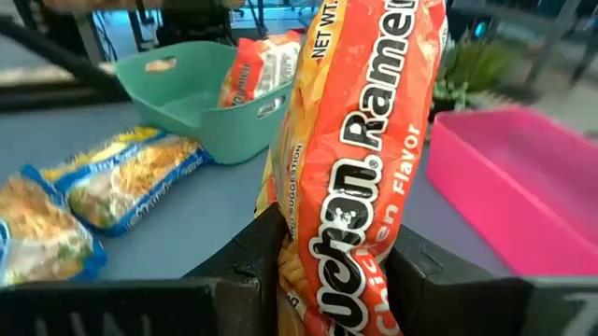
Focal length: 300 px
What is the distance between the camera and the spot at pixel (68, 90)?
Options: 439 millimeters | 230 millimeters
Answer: 439 millimeters
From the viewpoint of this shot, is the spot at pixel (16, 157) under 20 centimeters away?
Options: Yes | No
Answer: No
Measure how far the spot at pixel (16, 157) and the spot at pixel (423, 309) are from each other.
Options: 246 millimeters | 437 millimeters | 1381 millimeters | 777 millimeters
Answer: 437 millimeters
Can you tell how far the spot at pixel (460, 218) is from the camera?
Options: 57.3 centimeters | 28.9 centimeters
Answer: 28.9 centimeters
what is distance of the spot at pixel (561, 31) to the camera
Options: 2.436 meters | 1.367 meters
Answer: 2.436 meters
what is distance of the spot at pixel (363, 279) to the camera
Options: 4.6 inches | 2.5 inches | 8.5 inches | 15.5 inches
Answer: 2.5 inches
